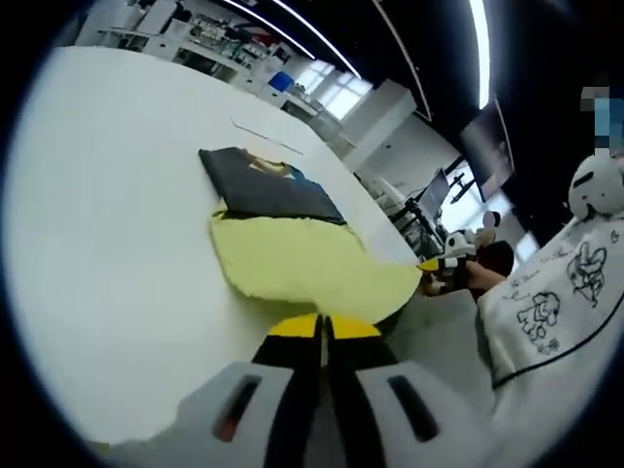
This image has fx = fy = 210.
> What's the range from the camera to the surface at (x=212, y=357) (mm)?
~136 millimeters
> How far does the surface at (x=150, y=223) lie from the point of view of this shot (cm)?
~17.1 centimeters
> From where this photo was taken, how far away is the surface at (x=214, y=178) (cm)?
~28.5 centimeters
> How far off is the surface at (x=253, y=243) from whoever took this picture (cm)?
~26.4 centimeters
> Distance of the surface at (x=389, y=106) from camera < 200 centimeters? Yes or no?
no
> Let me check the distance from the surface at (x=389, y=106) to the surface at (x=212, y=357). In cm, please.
~513.6 centimeters
